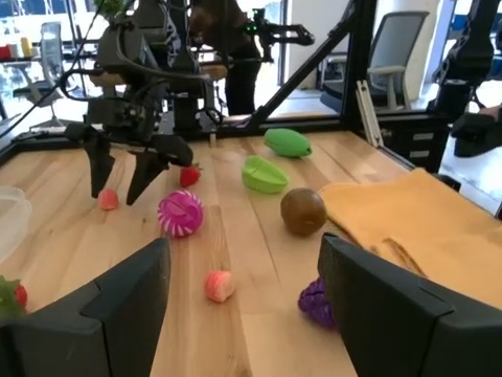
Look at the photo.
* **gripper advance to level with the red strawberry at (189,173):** 41.6 centimetres
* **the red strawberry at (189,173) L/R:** Left
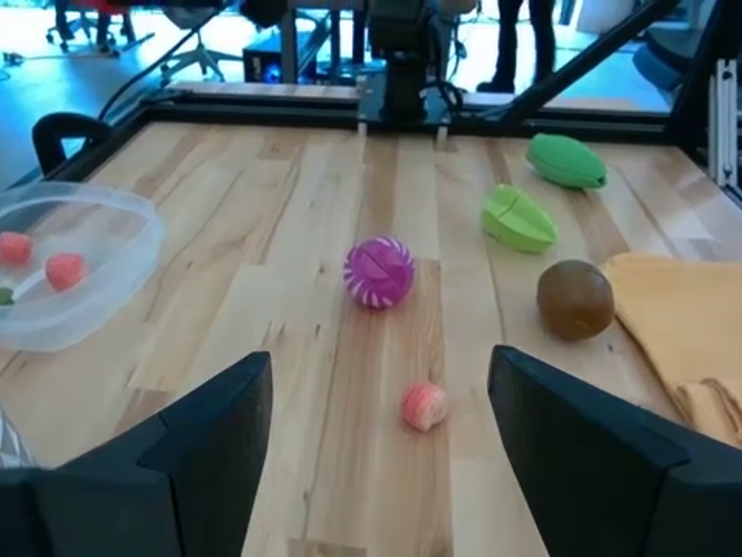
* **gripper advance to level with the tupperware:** 37.5 centimetres
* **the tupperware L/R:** Left
